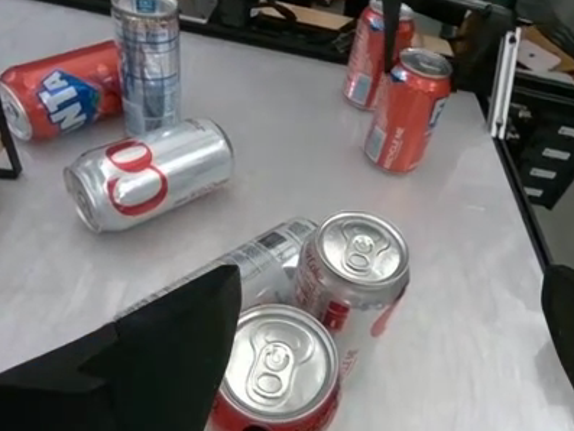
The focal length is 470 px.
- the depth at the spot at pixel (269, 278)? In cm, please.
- Depth: 32.0 centimetres.
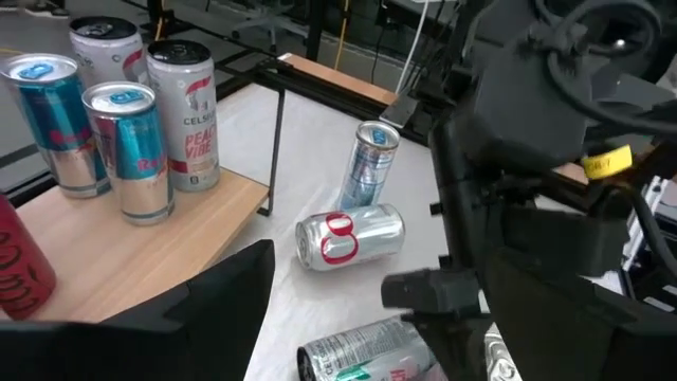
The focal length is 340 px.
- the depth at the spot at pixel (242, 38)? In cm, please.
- Depth: 299.1 centimetres.
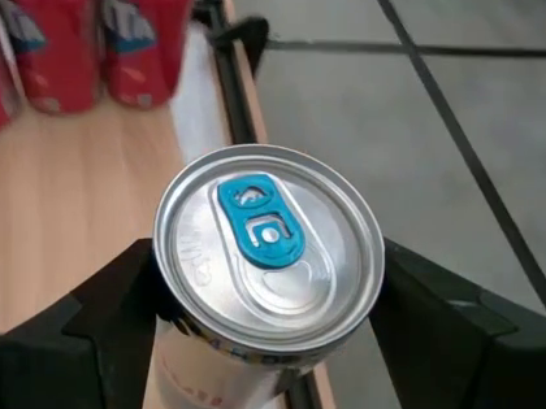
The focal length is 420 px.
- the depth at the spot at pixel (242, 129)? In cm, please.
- Depth: 41.4 centimetres.
